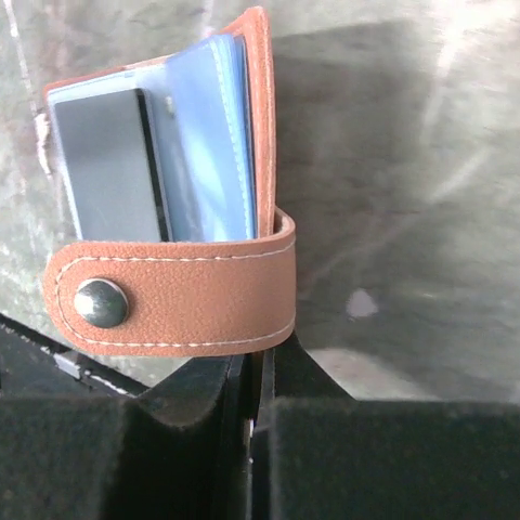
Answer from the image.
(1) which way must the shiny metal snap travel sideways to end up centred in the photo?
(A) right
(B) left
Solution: (A)
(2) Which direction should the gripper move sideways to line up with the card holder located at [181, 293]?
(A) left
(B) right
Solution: (A)
